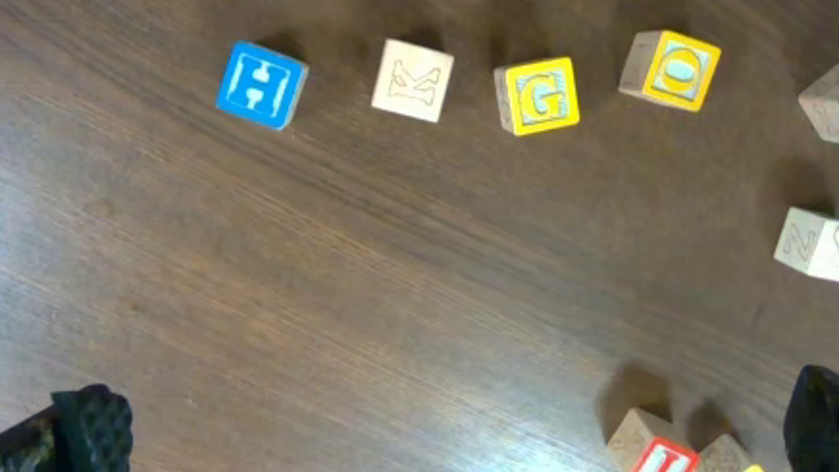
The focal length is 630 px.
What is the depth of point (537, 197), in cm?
32.2
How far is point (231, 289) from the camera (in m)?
0.32
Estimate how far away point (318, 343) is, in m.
0.33
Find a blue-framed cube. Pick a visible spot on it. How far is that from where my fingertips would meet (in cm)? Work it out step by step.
Where the fingertips would meet: pixel (434, 417), depth ≈ 9.5 cm
Blue-framed cube: pixel (266, 76), depth ≈ 26.8 cm
Forward = object depth - fingertip depth = 26.8 - 9.5 = 17.3 cm
Right of the fingertips ≈ -7.4 cm
Down from the fingertips ≈ -8.5 cm
Distance = sqrt(forward^2 + right^2 + down^2) = sqrt(17.3^2 + (-7.4)^2 + (-8.5)^2) = 20.6 cm
